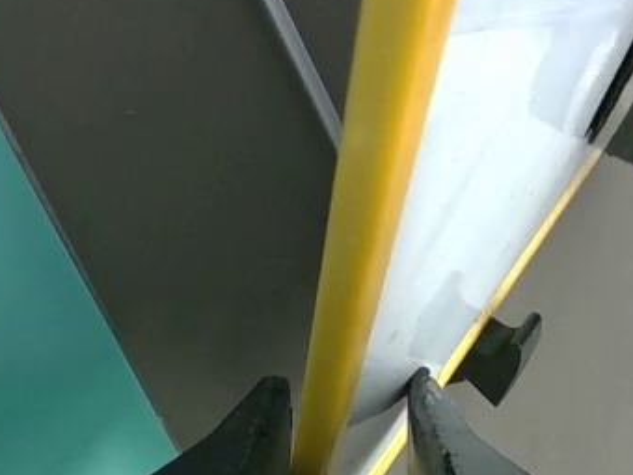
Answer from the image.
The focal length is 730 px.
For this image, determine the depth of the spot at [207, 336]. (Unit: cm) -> 16.6 centimeters
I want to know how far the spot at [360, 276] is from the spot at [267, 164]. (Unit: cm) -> 9.3 centimeters
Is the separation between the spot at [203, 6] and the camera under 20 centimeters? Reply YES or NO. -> YES
